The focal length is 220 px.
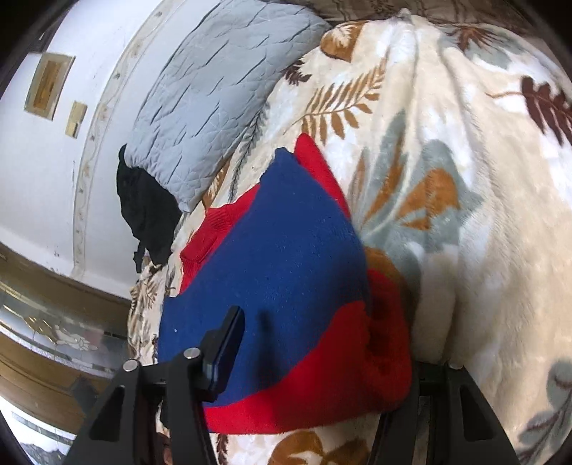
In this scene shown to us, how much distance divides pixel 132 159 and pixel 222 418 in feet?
2.10

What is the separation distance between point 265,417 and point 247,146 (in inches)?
16.06

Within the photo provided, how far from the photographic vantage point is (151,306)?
0.61 meters

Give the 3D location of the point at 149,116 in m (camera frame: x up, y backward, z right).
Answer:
(0.347, -0.396, -0.360)

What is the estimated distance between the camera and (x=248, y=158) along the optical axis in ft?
1.16

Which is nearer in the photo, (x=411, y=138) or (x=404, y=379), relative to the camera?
(x=404, y=379)

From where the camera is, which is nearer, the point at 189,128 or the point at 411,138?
the point at 411,138

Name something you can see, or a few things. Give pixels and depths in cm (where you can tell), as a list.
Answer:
- grey quilted pillow [222, 96]: 34.3 cm
- white wall [39, 171]
- cream blanket [464, 222]: 7.5 cm

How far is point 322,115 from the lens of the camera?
21.9 cm

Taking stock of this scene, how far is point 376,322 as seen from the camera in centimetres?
8.8

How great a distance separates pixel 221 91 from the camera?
13.39 inches

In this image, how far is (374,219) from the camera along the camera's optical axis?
0.12 metres

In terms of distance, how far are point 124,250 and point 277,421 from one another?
133.8 cm

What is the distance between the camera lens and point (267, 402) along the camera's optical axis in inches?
4.24

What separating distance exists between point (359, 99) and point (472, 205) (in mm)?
168

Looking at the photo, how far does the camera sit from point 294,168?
0.624 ft

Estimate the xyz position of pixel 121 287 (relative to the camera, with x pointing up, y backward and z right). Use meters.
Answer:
(-0.242, -1.177, -1.166)

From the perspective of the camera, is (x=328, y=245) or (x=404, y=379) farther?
(x=328, y=245)
